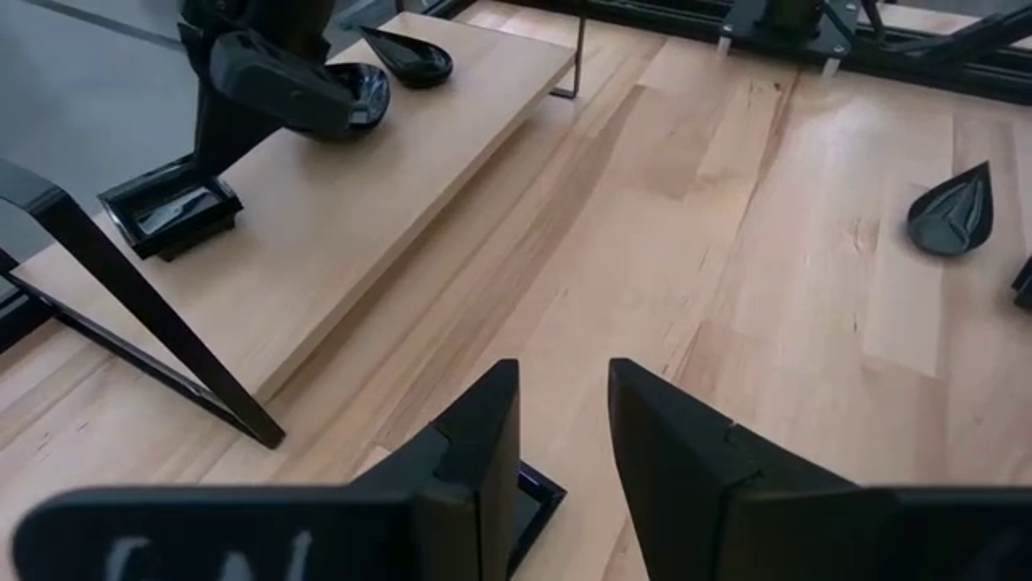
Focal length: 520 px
Before I do anything, I need to know how wide the glossy black teardrop-shaped mini plate at pixel (952, 212) is. No need to be exact. Answer in a sentence.
A gripper closing on the glossy black teardrop-shaped mini plate at pixel (952, 212) needs an opening of about 6 centimetres.

What's the z-distance of the glossy black teardrop-shaped mini plate at pixel (952, 212) from the camera? No need to be exact. Answer in a sentence.
The camera's distance to the glossy black teardrop-shaped mini plate at pixel (952, 212) comes out to 37 centimetres.

